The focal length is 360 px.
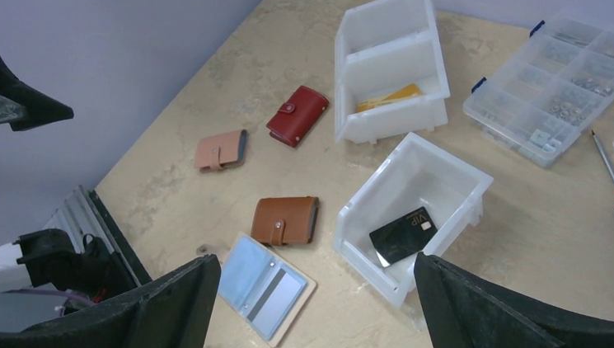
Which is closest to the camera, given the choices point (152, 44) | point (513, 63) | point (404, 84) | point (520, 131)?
point (520, 131)

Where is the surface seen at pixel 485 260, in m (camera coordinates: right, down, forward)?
(0.216, 0.104, 0.420)

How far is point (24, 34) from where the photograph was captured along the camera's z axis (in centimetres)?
68.9

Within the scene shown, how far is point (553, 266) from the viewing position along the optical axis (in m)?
0.386

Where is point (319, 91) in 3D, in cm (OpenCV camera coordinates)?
(2.4, -15.6, 68.1)

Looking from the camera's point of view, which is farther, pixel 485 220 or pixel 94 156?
pixel 94 156

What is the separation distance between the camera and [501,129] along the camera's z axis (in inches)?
17.77

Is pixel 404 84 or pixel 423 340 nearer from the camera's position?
pixel 423 340

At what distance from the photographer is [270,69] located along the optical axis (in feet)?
2.554

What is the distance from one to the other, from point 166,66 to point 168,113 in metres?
0.113

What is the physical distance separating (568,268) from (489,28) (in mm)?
397

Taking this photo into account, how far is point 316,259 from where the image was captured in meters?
0.520

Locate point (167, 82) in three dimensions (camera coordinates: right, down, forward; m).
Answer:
(-0.340, -0.223, 0.894)

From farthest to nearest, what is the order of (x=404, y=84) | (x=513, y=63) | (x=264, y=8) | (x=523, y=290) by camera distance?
(x=264, y=8)
(x=404, y=84)
(x=513, y=63)
(x=523, y=290)

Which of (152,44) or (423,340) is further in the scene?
(152,44)

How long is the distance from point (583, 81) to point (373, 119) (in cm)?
26.7

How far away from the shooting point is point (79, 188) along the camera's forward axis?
2.863 ft

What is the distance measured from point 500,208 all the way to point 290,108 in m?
0.383

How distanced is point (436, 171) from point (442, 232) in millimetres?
115

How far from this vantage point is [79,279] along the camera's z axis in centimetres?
62.0

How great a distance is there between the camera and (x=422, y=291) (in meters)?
0.133

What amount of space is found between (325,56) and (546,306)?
0.693 m

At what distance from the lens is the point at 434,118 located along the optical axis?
0.510 meters
